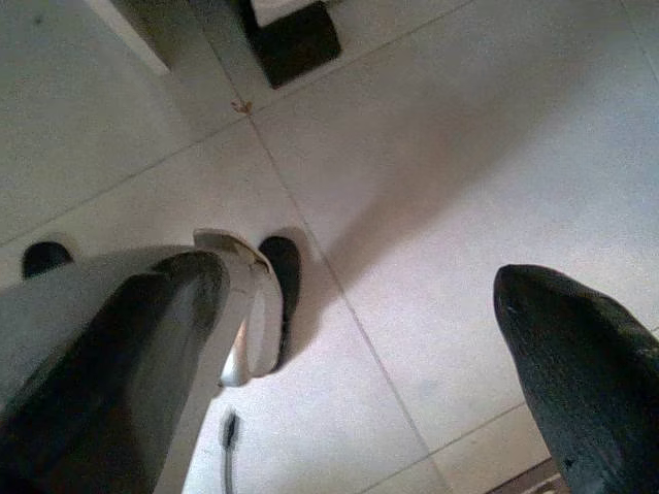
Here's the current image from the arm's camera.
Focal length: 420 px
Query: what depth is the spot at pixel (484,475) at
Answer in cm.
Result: 63
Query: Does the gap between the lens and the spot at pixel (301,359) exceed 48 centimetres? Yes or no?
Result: Yes.
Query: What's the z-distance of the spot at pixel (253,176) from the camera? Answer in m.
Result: 0.59
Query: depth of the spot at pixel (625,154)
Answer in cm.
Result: 61
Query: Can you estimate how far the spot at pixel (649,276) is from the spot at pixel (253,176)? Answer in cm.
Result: 61
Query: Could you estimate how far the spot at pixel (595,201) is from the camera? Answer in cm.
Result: 61
